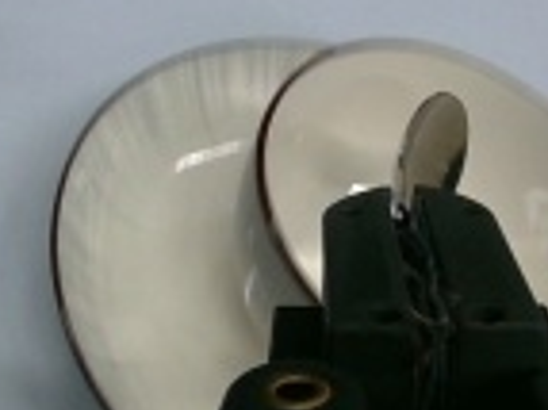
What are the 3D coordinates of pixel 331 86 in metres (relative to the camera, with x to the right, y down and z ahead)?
(0.016, -0.032, 0.230)

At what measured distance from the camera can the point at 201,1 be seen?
339 millimetres

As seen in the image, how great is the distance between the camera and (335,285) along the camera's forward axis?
0.299 ft

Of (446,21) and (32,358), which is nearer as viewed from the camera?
(32,358)

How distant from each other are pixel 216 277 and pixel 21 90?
96 millimetres

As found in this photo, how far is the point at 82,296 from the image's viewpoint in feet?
0.72

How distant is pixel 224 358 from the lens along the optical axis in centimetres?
24.2

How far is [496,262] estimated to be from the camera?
0.10 m

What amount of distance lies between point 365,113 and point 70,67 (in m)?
0.12

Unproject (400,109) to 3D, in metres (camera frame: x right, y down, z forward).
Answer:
(0.037, -0.028, 0.243)

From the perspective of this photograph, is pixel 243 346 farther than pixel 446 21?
No

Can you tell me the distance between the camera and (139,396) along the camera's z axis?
220 millimetres

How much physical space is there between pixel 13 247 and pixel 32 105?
5.7 centimetres

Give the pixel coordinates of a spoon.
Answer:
[431, 136]

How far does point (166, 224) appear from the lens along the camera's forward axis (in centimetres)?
26.0

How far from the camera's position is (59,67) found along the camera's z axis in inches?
11.73
